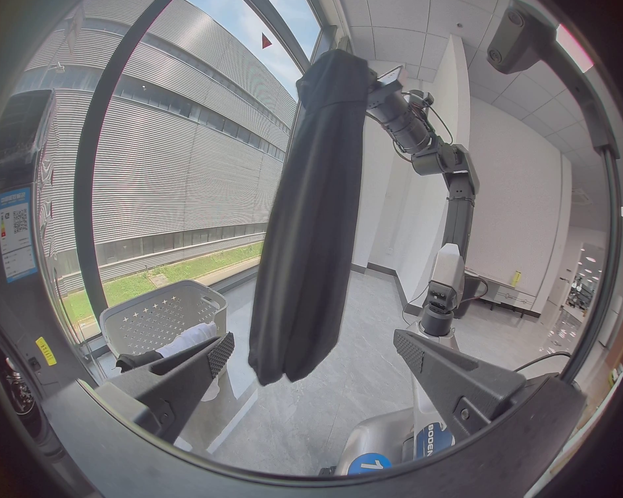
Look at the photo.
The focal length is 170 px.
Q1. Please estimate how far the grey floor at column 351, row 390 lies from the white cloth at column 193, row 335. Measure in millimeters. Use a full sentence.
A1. The grey floor at column 351, row 390 and the white cloth at column 193, row 335 are 691 millimetres apart.

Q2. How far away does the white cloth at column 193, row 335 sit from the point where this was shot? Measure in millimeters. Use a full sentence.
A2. Measured from the camera, the white cloth at column 193, row 335 is 388 millimetres away.

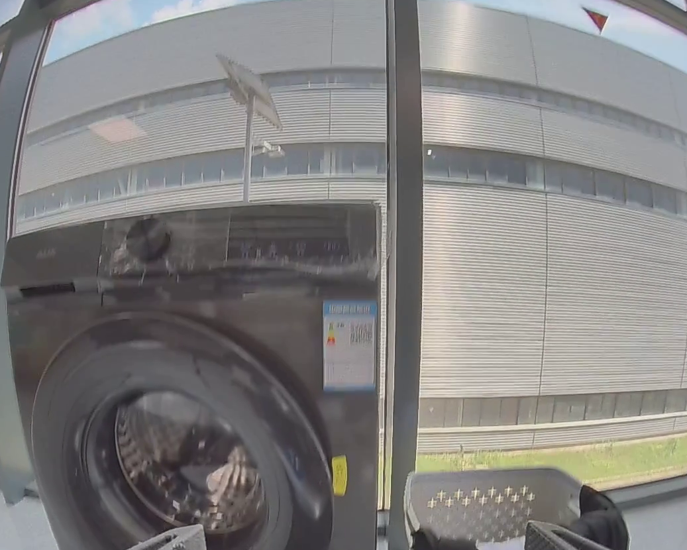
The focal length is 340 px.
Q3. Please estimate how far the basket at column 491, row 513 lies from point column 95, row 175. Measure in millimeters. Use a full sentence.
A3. The basket at column 491, row 513 and point column 95, row 175 are 1607 millimetres apart.

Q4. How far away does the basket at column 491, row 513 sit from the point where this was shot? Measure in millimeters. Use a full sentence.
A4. Measured from the camera, the basket at column 491, row 513 is 636 millimetres away.

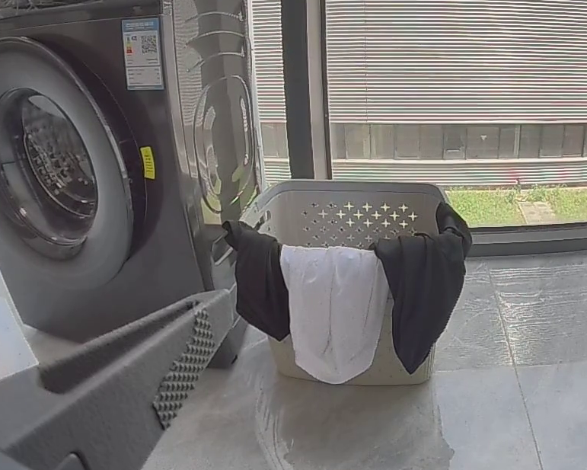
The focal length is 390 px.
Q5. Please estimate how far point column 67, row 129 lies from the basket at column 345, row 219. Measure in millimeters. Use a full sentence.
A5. Point column 67, row 129 and the basket at column 345, row 219 are 618 millimetres apart.

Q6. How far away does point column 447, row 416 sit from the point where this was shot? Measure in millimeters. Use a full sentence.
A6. Measured from the camera, point column 447, row 416 is 754 millimetres away.

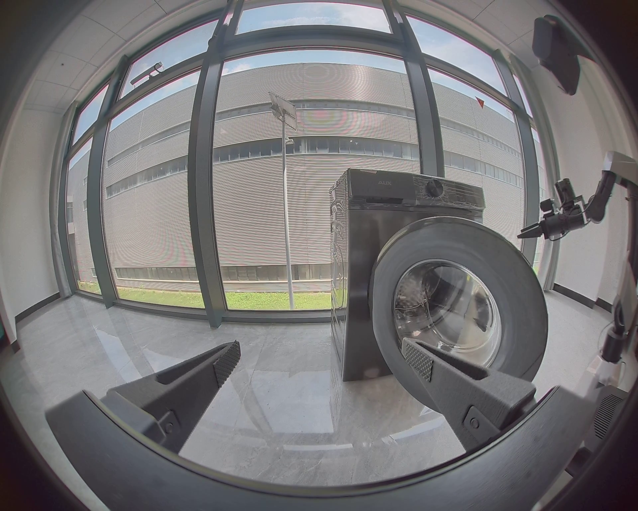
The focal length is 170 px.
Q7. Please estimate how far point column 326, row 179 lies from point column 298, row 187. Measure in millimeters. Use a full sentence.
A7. Point column 326, row 179 and point column 298, row 187 are 188 millimetres apart.

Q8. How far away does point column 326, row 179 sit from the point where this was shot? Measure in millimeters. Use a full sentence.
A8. Measured from the camera, point column 326, row 179 is 1052 millimetres away.

